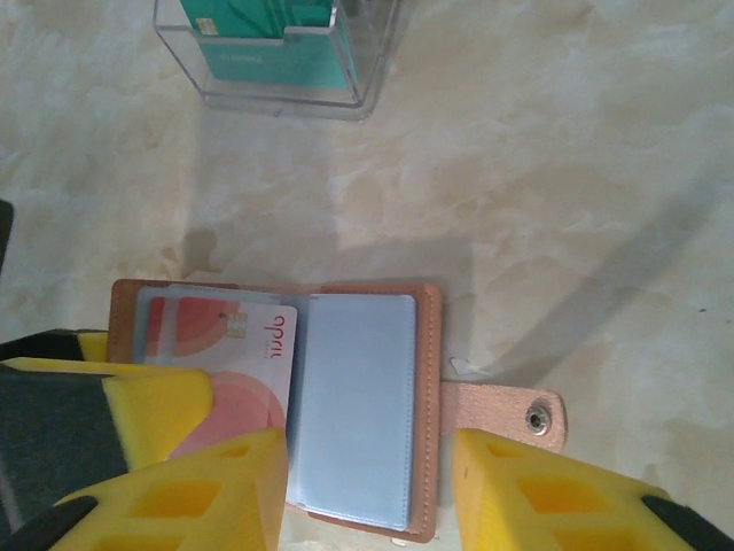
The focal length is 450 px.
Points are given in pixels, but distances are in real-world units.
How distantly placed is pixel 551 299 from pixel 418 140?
0.09 meters

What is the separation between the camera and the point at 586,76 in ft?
0.60

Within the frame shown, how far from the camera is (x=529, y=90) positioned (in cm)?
19.1

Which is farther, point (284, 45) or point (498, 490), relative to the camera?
point (284, 45)

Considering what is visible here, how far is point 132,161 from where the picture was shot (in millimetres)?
278

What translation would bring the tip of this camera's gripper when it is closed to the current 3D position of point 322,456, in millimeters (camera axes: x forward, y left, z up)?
(103, 20, -41)

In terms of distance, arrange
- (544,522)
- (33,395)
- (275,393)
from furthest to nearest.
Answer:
(275,393) > (33,395) > (544,522)

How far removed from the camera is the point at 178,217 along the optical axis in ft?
0.85

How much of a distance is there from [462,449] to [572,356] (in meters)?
0.11

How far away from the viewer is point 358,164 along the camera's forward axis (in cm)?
21.8

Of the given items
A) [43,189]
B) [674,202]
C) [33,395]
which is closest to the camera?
[33,395]

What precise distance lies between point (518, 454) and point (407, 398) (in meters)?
0.11

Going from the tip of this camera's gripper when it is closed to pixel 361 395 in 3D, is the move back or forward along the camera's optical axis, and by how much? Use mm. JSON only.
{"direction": "forward", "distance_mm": 100}

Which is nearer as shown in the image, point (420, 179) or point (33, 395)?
point (33, 395)

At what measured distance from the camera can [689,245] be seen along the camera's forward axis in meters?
0.16

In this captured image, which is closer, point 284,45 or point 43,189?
point 284,45

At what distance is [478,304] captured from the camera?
7.45 inches

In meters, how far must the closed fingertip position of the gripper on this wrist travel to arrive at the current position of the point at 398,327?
0.10

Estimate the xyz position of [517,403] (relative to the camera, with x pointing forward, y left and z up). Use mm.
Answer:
(179, -60, -49)

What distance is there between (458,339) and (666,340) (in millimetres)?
76

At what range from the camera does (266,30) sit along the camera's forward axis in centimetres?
20.9

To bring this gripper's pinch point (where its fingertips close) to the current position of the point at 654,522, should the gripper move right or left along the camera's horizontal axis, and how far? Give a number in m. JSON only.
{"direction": "right", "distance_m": 0.036}

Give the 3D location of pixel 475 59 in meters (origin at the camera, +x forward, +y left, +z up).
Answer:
(0.202, -0.049, 0.100)

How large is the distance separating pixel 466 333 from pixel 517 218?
52mm

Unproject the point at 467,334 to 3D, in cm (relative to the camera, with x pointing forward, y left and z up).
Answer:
(19.0, -4.2, -2.3)

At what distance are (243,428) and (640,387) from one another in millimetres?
160

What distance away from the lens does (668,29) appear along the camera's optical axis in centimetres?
17.4
